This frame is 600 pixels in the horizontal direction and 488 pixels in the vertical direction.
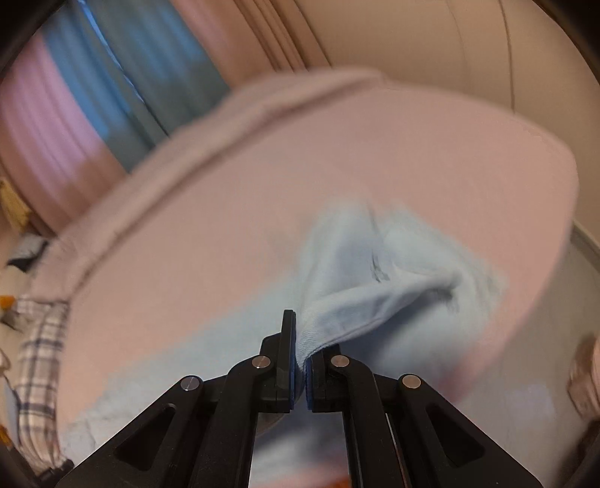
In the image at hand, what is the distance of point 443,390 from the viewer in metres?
0.116

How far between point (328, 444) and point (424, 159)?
33.6cm

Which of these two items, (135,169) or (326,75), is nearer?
(326,75)

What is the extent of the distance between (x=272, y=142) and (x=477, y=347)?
0.560m

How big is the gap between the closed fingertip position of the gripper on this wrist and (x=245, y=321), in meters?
0.111

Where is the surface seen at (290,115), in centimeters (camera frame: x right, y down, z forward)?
(-2.9, -42.9, 61.3)

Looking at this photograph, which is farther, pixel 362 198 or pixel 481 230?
pixel 362 198

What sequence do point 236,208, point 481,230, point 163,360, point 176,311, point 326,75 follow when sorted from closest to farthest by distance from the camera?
point 481,230, point 163,360, point 176,311, point 236,208, point 326,75

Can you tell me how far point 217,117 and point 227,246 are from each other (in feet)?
3.005

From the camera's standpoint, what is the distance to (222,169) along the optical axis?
1.793 feet

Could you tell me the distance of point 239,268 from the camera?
27.5 cm

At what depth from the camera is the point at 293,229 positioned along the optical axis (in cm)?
28.0

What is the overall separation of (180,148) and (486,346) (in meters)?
1.070

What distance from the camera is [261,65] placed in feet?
3.429

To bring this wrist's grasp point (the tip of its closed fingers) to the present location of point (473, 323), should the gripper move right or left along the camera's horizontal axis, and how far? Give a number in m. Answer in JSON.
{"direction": "right", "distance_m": 0.127}

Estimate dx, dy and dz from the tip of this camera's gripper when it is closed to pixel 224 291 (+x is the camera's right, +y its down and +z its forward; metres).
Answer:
(-0.091, 0.004, 0.133)

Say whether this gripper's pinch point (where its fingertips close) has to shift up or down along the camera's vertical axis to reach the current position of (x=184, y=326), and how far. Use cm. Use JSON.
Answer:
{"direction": "down", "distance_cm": 5.0}

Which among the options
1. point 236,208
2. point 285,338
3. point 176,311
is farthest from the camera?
point 236,208

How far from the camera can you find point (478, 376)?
111mm

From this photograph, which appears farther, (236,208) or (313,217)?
(236,208)

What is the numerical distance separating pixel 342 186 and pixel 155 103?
4.484 ft

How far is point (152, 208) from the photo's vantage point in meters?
0.614

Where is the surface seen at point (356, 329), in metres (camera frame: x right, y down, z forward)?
(0.027, 0.035, 0.106)

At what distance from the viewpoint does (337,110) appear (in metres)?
0.510

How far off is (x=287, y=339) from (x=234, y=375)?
2.8 centimetres

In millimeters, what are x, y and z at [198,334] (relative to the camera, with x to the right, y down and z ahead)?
(-115, 88, 234)

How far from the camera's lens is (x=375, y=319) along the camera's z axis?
115 mm
